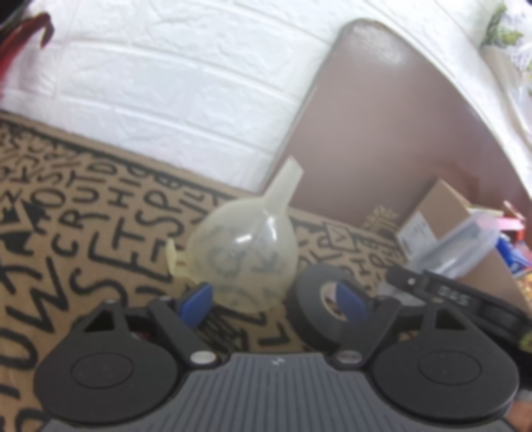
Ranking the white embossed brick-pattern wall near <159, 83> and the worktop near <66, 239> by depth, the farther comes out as the white embossed brick-pattern wall.
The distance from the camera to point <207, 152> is 29.0 cm.
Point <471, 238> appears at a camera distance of 19.9 cm.
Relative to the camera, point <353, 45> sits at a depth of 20.7 cm.
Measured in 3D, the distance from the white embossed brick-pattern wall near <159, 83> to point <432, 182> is 39.3 cm.
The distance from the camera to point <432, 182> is 31.8 cm.
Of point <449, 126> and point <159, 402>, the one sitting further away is point <449, 126>.
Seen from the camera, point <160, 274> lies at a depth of 15.7 cm.
